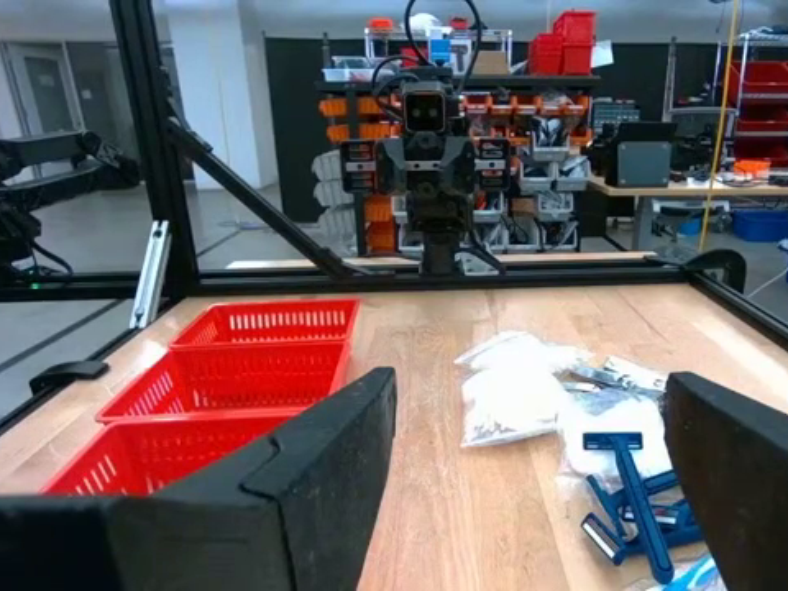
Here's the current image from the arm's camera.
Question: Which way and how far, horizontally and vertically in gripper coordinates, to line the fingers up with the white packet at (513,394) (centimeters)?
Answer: Right by 2.0 centimetres, down by 16.9 centimetres.

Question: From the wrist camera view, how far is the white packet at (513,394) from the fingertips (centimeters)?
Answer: About 32.9 centimetres.

